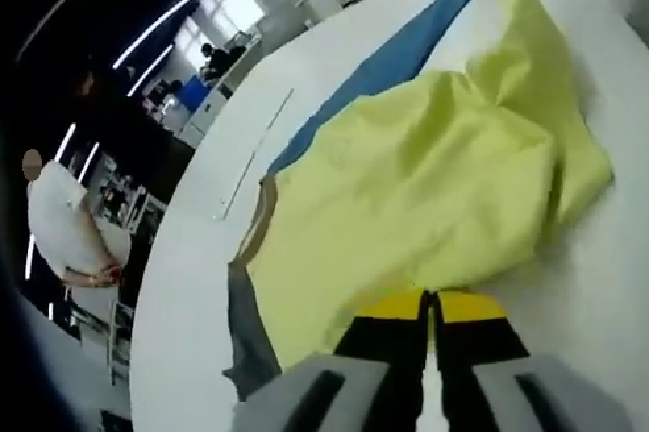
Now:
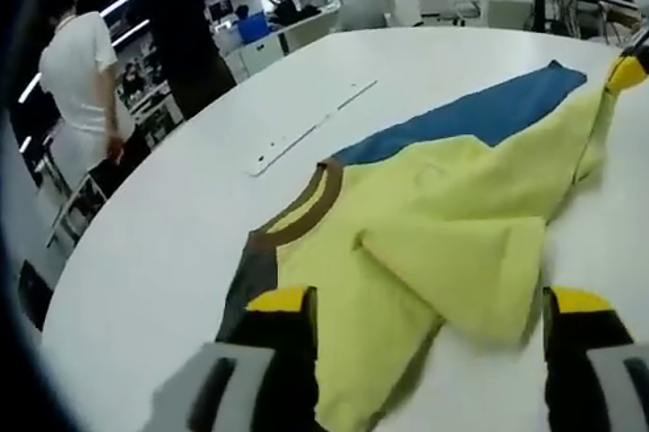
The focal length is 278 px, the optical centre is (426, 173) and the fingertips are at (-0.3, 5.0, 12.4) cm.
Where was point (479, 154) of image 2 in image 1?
[372, 108]
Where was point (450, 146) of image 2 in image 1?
[348, 114]
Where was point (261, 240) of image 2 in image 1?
[236, 265]
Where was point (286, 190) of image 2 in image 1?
[246, 217]
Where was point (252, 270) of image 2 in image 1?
[237, 293]
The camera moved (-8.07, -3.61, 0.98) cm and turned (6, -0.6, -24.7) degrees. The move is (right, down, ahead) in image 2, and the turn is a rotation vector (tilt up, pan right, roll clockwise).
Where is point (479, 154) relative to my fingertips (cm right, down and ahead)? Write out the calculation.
In image 1: (372, 108)
Lens distortion: small
Without the rotation = (372, 108) rotated by (-6, 0.6, 24.7) degrees = (401, 122)
Shift in x = 401 − 479 = -78 px
Pixels from centre = 401 − 426 = -25 px
Depth = (focal length × move right − pixels from centre × move ahead) ÷ shift = (278 × (-8.07) − (-25) × 0.98) ÷ (-78) = (-2243.46 − (-24.5)) ÷ (-78) = -2218.96 ÷ (-78) = 28.4 cm
Right of the camera = (x − centre x) × depth ÷ focal length = (479 − 426) × 28.4 ÷ 278 = 5.4 cm
Down from the camera = (y − centre y) × depth ÷ focal length = (154 − 173) × 28.4 ÷ 278 = -1.9 cm
From the fingertips = (right, down, depth) − fingertips = (5.4, -1.9, 28.4) − (-0.3, 5.0, 12.4) = (5.7, -6.9, 16.0) cm
Is that point where the fingertips would close? no
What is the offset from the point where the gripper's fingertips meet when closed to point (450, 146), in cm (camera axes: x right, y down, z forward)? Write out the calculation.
In image 1: (348, 114)
Lens distortion: small
Without the rotation = (348, 114) rotated by (-6, 0.6, 24.7) degrees = (378, 117)
Shift in x = 378 − 450 = -72 px
Pixels from centre = 378 − 426 = -48 px
Depth = (focal length × move right − pixels from centre × move ahead) ÷ shift = (278 × (-8.07) − (-48) × 0.98) ÷ (-72) = (-2243.46 − (-47.04)) ÷ (-72) = -2196.42 ÷ (-72) = 30.5 cm
Right of the camera = (x − centre x) × depth ÷ focal length = (450 − 426) × 30.5 ÷ 278 = 2.6 cm
Down from the camera = (y − centre y) × depth ÷ focal length = (146 − 173) × 30.5 ÷ 278 = -3.0 cm
From the fingertips = (right, down, depth) − fingertips = (2.6, -3.0, 30.5) − (-0.3, 5.0, 12.4) = (2.9, -8.0, 18.1) cm
Is that point where the fingertips would close? no
